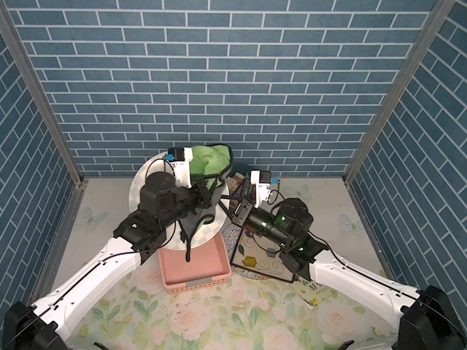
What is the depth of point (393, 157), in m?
0.997
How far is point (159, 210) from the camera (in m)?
0.548
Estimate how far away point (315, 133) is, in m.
1.100
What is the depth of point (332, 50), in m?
0.866
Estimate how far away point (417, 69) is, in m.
0.881
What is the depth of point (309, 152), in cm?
117.2
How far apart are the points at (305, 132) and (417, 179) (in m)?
0.403
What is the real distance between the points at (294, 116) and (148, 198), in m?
0.750
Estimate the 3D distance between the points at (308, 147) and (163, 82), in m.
0.623
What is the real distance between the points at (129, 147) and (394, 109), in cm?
97.2
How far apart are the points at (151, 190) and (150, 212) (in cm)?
4.8
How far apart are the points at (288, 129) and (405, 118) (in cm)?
37.2
